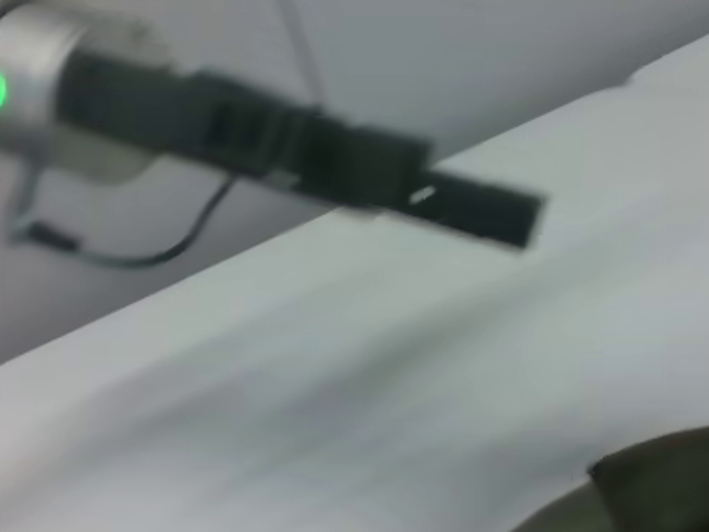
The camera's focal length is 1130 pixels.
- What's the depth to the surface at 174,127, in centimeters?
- 37.0 centimeters
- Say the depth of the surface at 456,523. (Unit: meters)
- 0.394 meters
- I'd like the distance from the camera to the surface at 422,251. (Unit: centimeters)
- 66.2 centimeters
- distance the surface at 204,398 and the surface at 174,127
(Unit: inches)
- 9.2 inches
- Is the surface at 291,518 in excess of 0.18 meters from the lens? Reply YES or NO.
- YES
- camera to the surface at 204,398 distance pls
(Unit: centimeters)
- 57.5 centimeters
